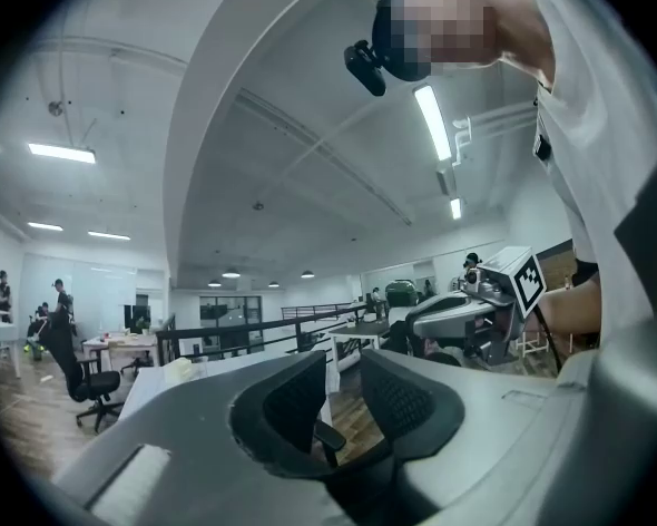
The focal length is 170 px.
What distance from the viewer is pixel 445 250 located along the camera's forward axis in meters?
4.320

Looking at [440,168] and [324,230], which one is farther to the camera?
[324,230]

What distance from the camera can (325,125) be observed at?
1809 mm

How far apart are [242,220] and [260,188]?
4.143 ft

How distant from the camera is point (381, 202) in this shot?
3665 millimetres

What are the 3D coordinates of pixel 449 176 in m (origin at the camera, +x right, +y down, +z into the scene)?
(1.808, -1.303, 2.024)

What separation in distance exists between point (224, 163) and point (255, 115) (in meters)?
1.129

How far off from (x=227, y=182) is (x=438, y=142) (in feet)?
10.998

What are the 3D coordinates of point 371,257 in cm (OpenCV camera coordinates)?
(141.7, -16.5, 544.7)

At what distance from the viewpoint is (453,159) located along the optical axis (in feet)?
5.659

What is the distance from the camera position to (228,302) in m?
5.980

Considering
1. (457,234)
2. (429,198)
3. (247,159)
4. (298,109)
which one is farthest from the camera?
(457,234)

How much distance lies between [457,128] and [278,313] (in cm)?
718.6

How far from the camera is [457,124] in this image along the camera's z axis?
119.6 cm

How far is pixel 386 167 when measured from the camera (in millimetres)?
2699

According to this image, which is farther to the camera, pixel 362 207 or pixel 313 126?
pixel 362 207

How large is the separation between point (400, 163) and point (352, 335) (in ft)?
9.607

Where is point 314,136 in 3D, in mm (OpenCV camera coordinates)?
(-196, -1683, 1926)

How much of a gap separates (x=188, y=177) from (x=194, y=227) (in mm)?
3570

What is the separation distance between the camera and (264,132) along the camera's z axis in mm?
1869

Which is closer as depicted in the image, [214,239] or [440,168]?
[440,168]

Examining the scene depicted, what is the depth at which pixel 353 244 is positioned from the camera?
19.033 ft

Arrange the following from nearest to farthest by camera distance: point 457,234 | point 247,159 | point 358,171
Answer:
1. point 247,159
2. point 358,171
3. point 457,234
